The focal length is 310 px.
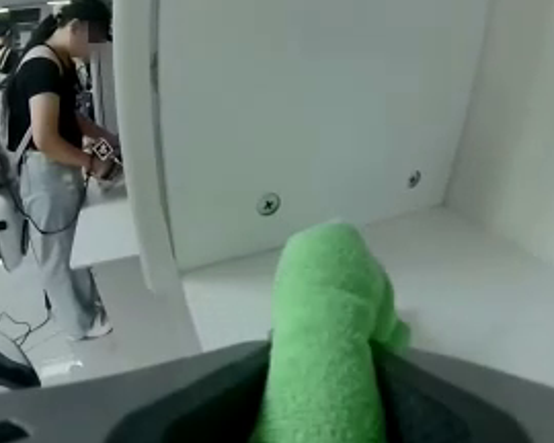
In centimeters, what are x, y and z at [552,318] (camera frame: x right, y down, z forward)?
(16.9, 6.6, 14.7)

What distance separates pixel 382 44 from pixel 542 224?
0.188m

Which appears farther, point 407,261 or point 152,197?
point 407,261

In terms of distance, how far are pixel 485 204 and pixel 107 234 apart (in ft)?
4.444

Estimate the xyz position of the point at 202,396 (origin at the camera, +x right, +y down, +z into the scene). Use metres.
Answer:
(-0.019, 0.042, 0.071)

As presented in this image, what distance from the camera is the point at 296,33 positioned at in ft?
0.473

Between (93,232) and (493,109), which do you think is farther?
(93,232)

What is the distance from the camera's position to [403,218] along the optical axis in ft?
0.831

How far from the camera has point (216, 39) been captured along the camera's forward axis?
0.430 feet

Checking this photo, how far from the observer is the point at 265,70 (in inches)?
5.83

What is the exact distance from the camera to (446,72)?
20.0 cm

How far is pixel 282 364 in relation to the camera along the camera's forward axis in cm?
8.7

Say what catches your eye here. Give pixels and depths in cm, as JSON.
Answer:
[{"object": "white shelf", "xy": [548, 310], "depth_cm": 15.3}, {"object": "rolled green cloth", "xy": [329, 302], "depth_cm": 9.5}]

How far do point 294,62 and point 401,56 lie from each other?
0.081 m

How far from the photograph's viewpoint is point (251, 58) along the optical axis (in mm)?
142

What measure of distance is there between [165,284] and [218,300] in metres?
0.039

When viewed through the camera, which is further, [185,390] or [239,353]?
[239,353]

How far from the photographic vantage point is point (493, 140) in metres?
0.219
